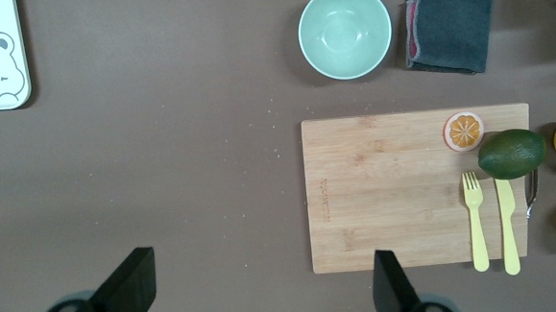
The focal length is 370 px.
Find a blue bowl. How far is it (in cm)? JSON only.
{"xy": [344, 25], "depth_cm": 51.0}
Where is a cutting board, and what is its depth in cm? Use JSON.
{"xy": [382, 174], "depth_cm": 54.3}
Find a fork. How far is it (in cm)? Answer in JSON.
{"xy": [472, 189], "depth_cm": 53.5}
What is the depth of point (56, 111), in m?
0.547
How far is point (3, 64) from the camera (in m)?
0.534
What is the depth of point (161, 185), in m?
0.562
